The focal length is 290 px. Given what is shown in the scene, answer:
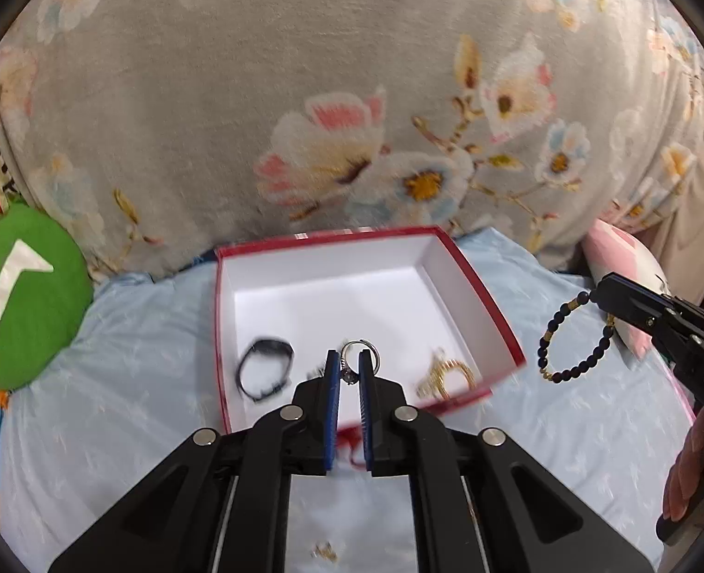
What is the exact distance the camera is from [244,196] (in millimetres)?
381

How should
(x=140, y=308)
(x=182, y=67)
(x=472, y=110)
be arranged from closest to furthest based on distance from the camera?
1. (x=182, y=67)
2. (x=472, y=110)
3. (x=140, y=308)

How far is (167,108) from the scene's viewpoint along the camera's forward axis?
23.9cm

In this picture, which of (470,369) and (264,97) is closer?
(264,97)

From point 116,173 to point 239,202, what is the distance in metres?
0.203

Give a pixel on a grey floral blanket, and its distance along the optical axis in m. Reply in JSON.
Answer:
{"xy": [348, 121], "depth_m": 0.320}

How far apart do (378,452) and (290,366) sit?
28.6cm

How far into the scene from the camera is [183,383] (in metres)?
0.311

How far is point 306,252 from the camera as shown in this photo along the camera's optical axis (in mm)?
386

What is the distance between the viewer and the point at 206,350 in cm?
34.7

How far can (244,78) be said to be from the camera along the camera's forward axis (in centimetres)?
24.2

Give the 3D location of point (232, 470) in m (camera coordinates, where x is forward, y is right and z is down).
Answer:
(0.064, -0.034, 0.053)

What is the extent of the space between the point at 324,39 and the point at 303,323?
1.184 ft

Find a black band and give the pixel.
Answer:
(266,369)

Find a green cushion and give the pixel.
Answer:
[25,298]

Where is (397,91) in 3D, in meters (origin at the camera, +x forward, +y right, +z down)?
(0.297, 0.058, -0.246)

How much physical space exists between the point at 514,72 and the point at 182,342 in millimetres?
625

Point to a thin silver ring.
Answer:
(360, 348)

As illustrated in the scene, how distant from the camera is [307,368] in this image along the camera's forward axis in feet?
1.121

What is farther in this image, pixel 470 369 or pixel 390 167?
pixel 390 167

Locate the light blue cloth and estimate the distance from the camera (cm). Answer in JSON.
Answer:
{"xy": [117, 377], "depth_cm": 28.7}

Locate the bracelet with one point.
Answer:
(570, 348)

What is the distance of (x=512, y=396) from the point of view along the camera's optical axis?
34.5cm
